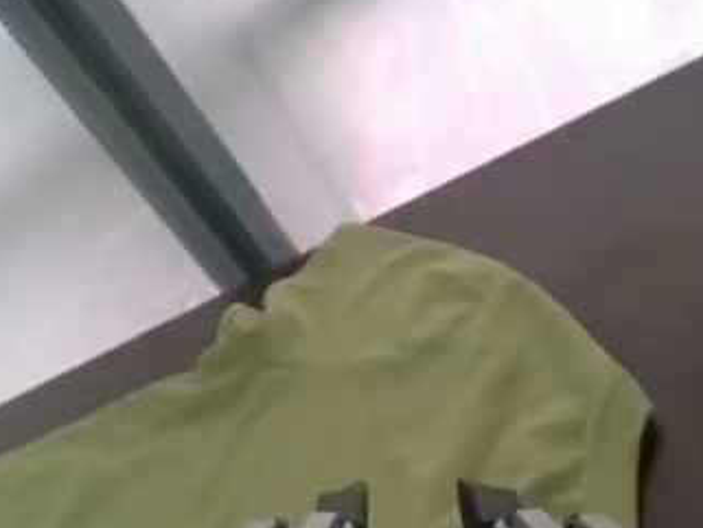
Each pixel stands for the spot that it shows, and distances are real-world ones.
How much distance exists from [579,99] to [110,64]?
45.0 cm

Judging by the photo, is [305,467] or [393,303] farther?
[393,303]

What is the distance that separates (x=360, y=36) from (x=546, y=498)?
1.734ft

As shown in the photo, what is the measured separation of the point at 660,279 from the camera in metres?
0.350

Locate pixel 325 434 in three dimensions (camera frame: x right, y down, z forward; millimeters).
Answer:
(-14, 94, 390)

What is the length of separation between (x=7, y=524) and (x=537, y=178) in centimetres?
44.2

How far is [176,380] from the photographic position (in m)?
0.537

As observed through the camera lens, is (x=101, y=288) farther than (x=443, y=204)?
Yes

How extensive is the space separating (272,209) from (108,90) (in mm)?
195

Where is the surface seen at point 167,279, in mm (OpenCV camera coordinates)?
(-206, 19, 823)

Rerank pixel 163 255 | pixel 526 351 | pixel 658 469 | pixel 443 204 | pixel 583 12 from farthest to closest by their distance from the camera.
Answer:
pixel 163 255
pixel 583 12
pixel 443 204
pixel 526 351
pixel 658 469

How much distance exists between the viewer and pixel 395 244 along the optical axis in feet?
1.740

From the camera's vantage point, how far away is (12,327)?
2.829 ft

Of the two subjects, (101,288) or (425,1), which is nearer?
(425,1)

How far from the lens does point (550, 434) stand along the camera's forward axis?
0.999 ft

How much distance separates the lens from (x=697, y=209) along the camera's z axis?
1.242 feet

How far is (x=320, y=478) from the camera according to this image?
0.361 m

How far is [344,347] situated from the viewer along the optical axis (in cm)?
45.3

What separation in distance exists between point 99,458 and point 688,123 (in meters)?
0.454

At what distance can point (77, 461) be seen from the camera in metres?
0.522

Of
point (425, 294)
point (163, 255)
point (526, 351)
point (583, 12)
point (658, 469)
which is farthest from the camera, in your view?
point (163, 255)

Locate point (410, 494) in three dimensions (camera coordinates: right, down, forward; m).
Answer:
(0.027, 0.103, 0.315)

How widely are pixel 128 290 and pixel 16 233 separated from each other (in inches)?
5.11
